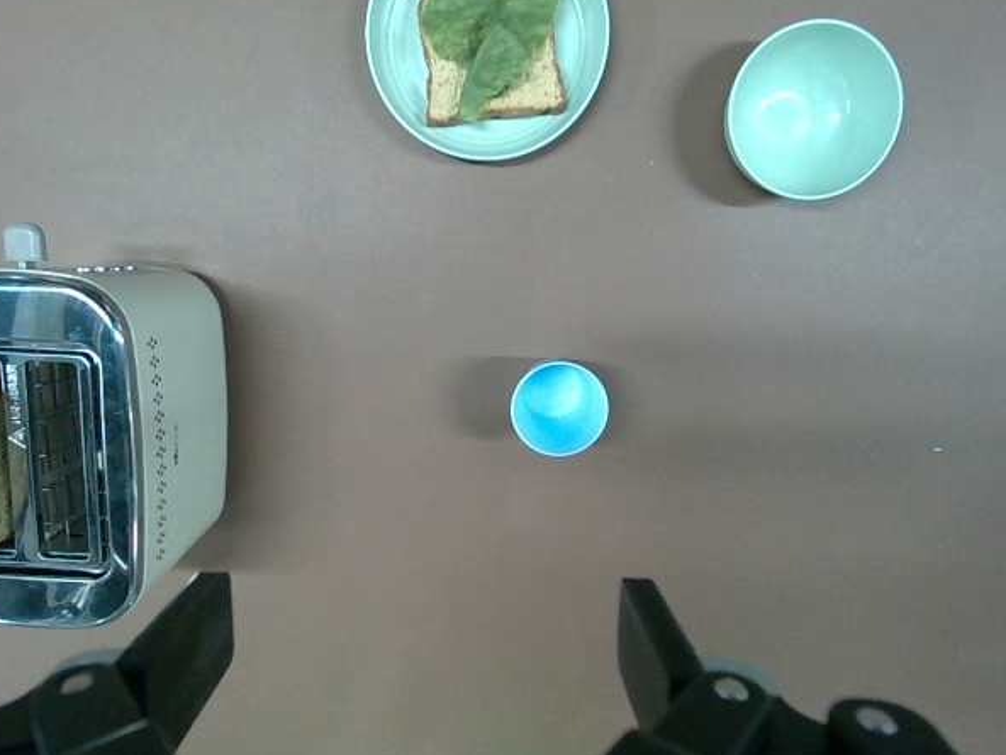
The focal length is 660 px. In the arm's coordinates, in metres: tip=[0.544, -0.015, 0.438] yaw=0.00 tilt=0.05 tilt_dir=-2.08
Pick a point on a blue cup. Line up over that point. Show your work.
Blue cup: pixel (558, 401)
Going straight down, the gripper lands at: (468, 370)
Gap right in the image ≈ 0.081 m
Gap up in the image ≈ -0.028 m
Image right, in the arm's axes = (cos(yaw), sin(yaw)) = (cos(0.00), sin(0.00)) = (1.000, 0.000)
Image up, in the arm's axes = (-sin(yaw), cos(yaw)) = (0.000, 1.000)
Move = gap right × image right + gap up × image up = 0.081 × (1.000, 0.000) + (-0.028) × (0.000, 1.000) = (0.081, -0.028) m
New position = tip + move = (0.544, -0.015) + (0.081, -0.028) = (0.625, -0.043) m
Distance to move = √(0.081² + (-0.028)²) = 0.086 m
Lined up to begin with (within 0.02 m)? 0.086 ≥ 0.02, so no
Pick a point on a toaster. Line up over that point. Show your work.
Toaster: pixel (102, 353)
Going straight down, the gripper lands at: (468, 370)
Gap right in the image ≈ -0.235 m
Gap up in the image ≈ 0.040 m
Image right, in the arm's axes = (cos(yaw), sin(yaw)) = (cos(0.00), sin(0.00)) = (1.000, 0.000)
Image up, in the arm's axes = (-sin(yaw), cos(yaw)) = (0.000, 1.000)
Move = gap right × image right + gap up × image up = -0.235 × (1.000, 0.000) + 0.040 × (0.000, 1.000) = (-0.235, 0.040) m
New position = tip + move = (0.544, -0.015) + (-0.235, 0.040) = (0.309, 0.025) m
Distance to move = √((-0.235)² + 0.040²) = 0.238 m
Lined up to begin with (within 0.02 m)? 0.238 ≥ 0.02, so no
